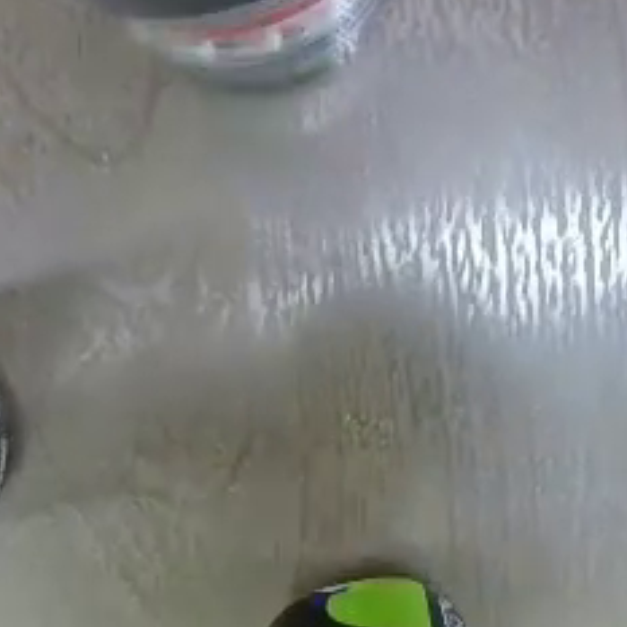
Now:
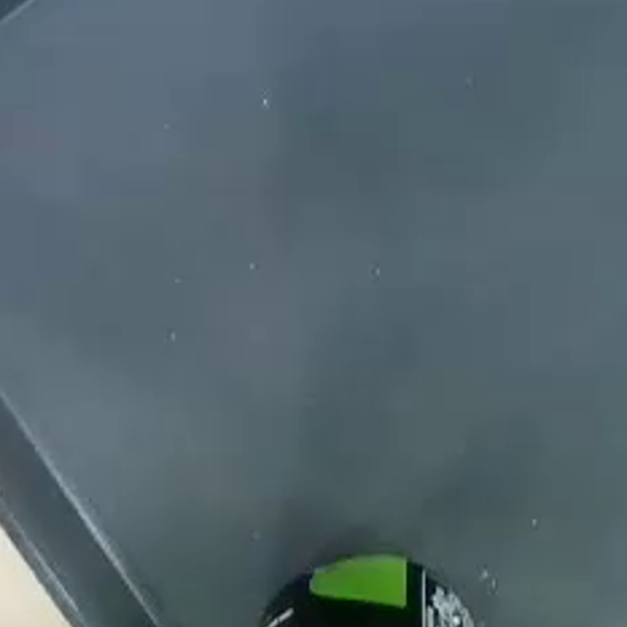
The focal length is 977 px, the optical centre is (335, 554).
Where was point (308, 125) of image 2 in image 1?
out of view
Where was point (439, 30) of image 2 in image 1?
out of view
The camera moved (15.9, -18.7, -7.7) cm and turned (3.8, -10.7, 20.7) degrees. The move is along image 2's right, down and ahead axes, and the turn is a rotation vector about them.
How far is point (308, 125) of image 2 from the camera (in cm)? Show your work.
Same point in image 1: out of view, so can't triangulate
Depth ≈ 19.4 cm
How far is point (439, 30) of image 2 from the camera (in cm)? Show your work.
Same point in image 1: out of view, so can't triangulate
Depth ≈ 18.5 cm
